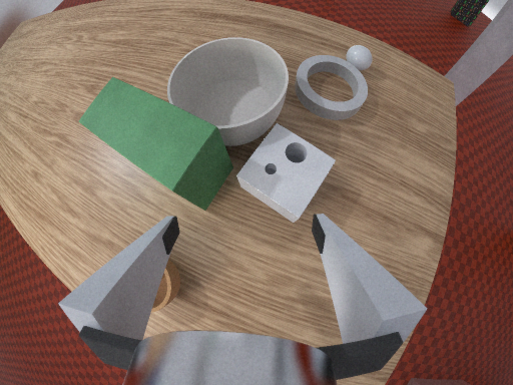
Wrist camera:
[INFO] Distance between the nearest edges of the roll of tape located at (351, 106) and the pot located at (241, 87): 3 cm
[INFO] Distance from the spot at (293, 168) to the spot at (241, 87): 16 cm
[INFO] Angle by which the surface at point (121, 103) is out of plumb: 90 deg
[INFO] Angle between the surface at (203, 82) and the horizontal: 72 deg
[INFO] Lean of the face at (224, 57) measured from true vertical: 7 deg
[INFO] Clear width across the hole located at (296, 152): 2 cm
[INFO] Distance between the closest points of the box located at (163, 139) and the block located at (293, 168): 2 cm
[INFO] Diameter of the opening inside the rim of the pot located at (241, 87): 13 cm
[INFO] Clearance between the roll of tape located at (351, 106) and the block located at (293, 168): 7 cm
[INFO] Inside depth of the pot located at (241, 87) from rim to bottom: 7 cm
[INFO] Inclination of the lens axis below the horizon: 77 deg
